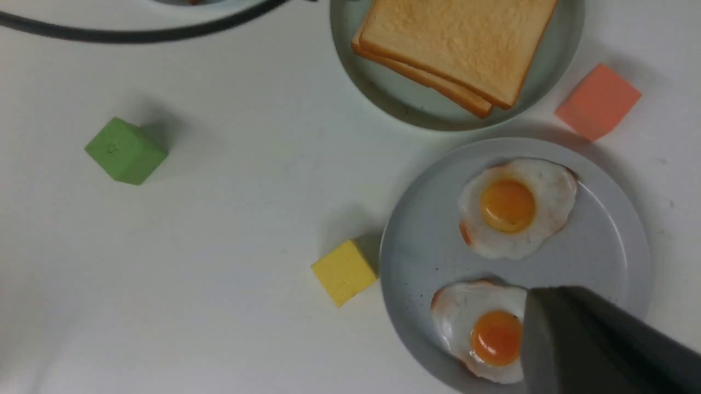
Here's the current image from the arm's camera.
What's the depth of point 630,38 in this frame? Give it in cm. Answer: The depth is 38.1 centimetres.
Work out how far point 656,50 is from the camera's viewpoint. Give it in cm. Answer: The camera is 37.9 centimetres from point 656,50.
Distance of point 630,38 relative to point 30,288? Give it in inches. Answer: Estimated: 20.1 inches.
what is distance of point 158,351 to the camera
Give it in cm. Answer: About 38.9 centimetres from the camera.
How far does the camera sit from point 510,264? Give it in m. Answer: About 0.371 metres.
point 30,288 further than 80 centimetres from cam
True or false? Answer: false
